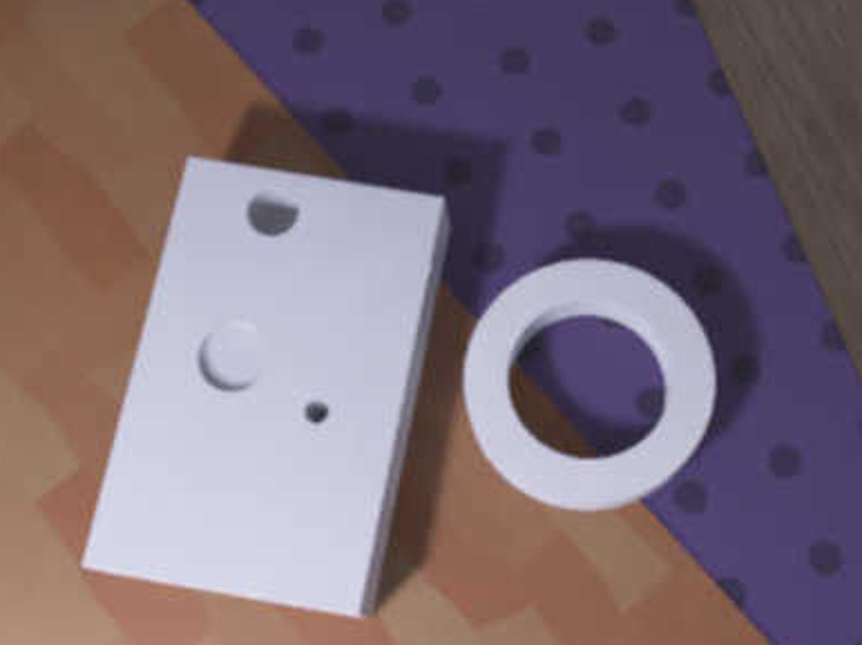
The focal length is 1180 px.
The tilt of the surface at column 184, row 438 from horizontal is 0 degrees.
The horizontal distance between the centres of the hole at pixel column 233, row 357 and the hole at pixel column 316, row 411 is 5 cm.
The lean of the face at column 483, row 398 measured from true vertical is 90 degrees.
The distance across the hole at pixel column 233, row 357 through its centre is 3 cm.
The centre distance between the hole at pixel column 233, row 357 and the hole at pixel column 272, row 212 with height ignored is 7 cm.
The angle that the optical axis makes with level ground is 73 degrees.
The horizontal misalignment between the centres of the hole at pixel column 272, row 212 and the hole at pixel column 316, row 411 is 10 cm.
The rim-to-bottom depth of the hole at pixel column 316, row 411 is 2 cm.
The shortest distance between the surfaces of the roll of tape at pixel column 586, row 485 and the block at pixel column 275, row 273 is 2 cm.
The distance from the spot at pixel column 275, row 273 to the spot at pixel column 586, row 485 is 17 cm.
